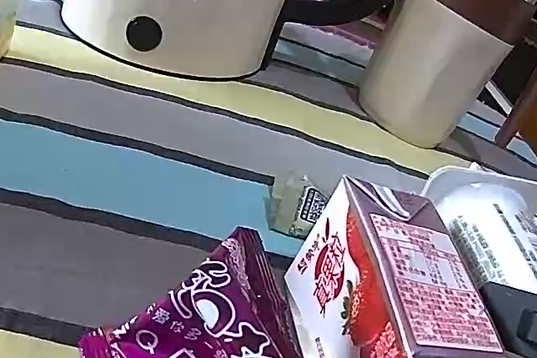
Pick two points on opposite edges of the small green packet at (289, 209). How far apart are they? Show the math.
True span ≈ 2.6 cm
Endpoints: (277, 232), (307, 177)
Span in pixels = √((307 − 277)² + (232 − 177)²) = 63 px
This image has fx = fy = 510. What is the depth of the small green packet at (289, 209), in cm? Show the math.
Depth = focal length × true span / span in pixels = 510 × 2.6 / 63 = 21.0 cm
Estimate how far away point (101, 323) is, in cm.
15.3
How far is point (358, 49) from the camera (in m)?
0.435
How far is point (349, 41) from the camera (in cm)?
44.5
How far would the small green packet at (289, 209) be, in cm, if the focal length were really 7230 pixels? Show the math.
Depth = focal length × true span / span in pixels = 7230 × 2.6 / 63 = 298.4 cm
